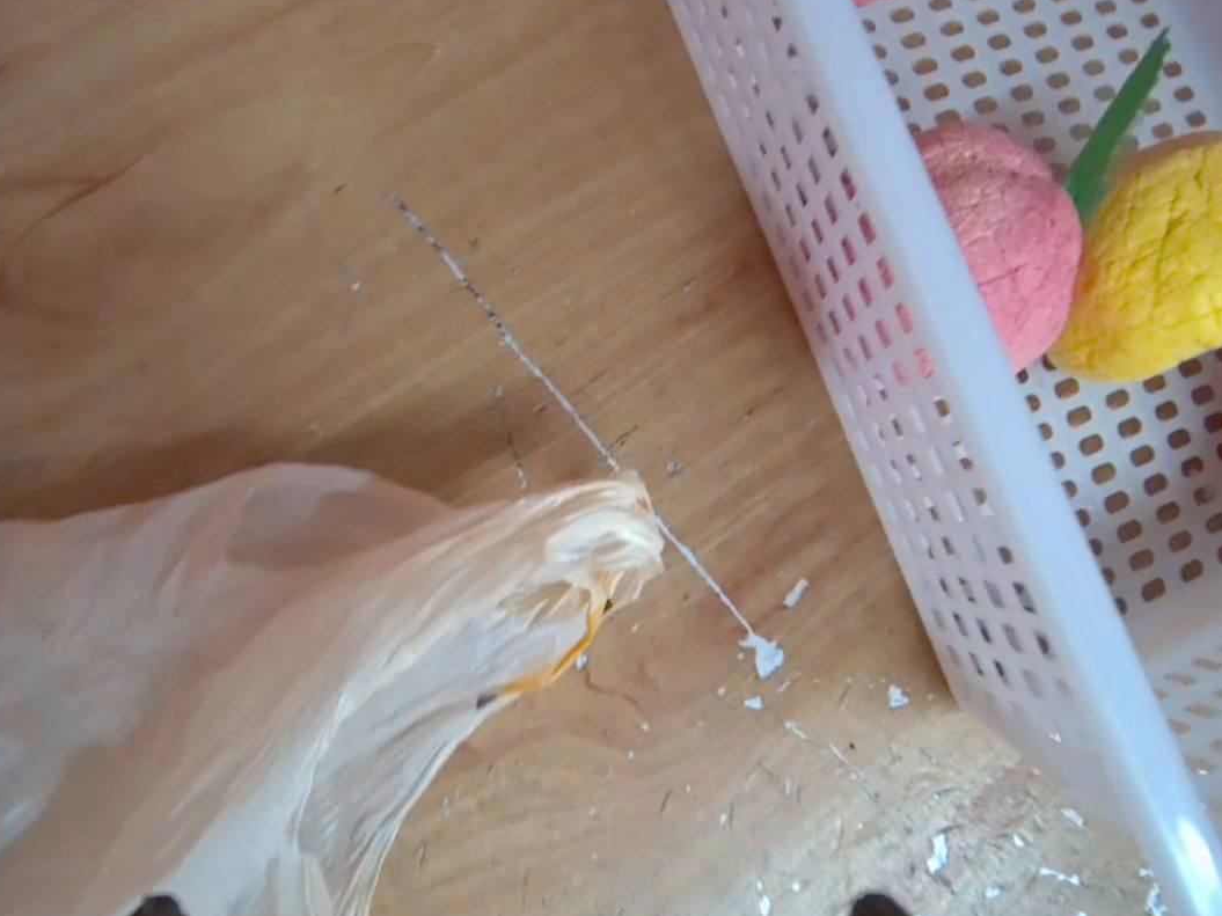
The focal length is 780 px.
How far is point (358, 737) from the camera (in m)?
0.202
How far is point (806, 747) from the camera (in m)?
0.234
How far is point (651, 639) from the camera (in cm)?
23.3
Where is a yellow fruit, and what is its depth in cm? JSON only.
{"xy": [1204, 237], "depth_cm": 20.2}
